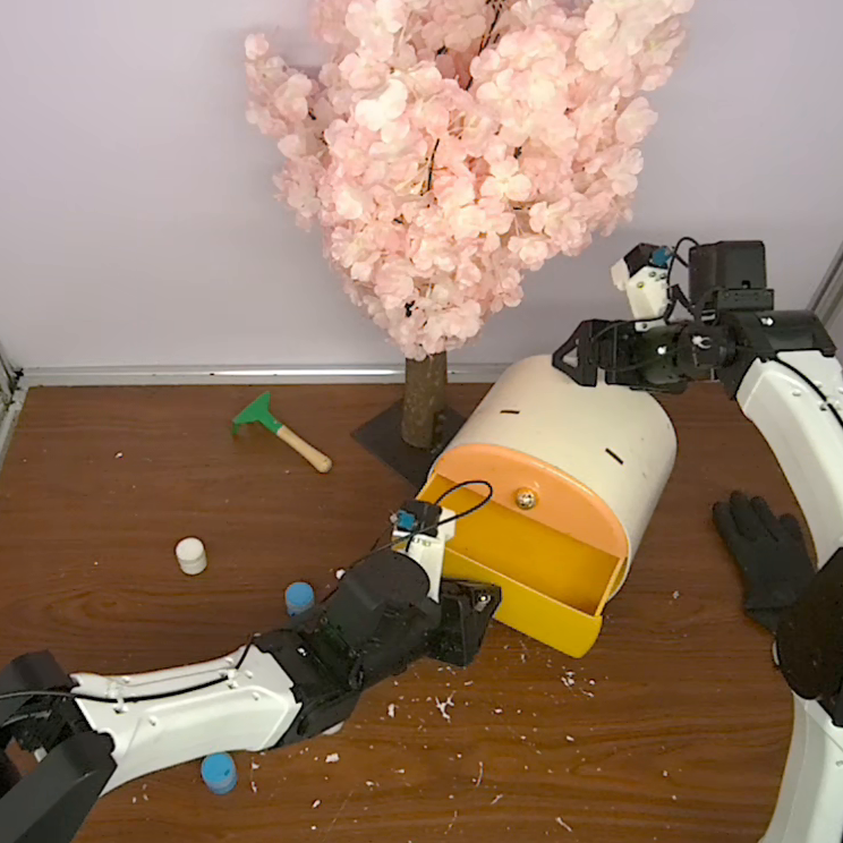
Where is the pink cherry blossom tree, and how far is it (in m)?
(431, 178), 0.684 m
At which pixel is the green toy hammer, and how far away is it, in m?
(262, 408), 1.150 m
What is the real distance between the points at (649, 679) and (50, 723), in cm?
68.7
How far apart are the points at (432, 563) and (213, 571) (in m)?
0.364
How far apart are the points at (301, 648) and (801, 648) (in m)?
0.362
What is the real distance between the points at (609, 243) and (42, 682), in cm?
65.3
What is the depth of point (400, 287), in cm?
77.9
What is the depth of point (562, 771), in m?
0.859
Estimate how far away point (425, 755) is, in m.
0.876
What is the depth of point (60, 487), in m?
1.118
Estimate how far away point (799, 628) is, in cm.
56.9
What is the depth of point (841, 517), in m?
0.549
